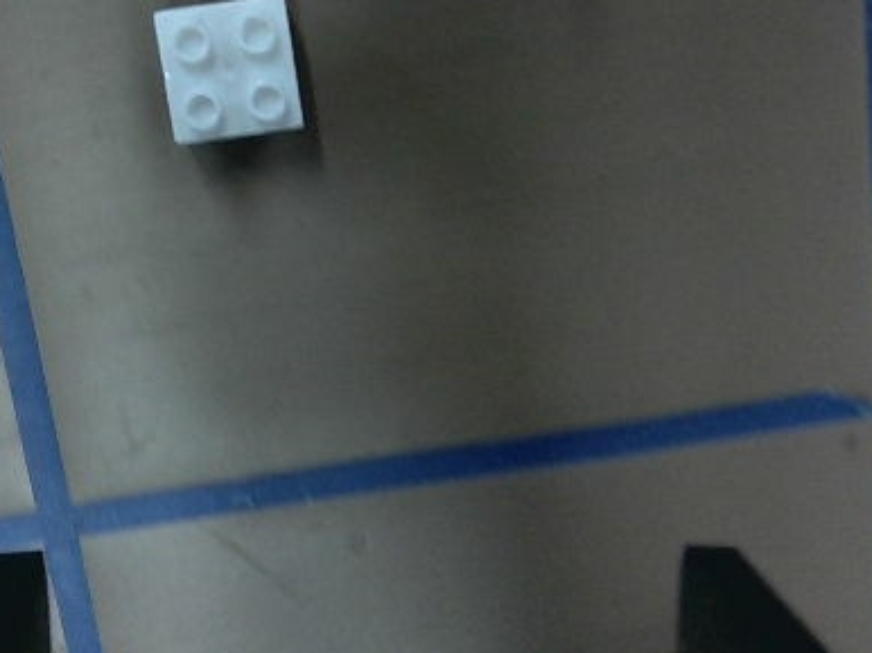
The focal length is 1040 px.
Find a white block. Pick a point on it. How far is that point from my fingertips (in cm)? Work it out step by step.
Where the fingertips would meet: pixel (369, 559), depth ≈ 16.0 cm
White block: pixel (229, 68), depth ≈ 26.3 cm
Forward = object depth - fingertip depth = 26.3 - 16.0 = 10.3 cm
Right of the fingertips ≈ -2.8 cm
Down from the fingertips ≈ -8.6 cm
Straight-line distance = √(forward² + right² + down²) = √(10.3² + (-2.8)² + (-8.6)²) = 13.7 cm
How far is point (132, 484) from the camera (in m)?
0.291
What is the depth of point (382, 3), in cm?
26.6
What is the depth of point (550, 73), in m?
0.269
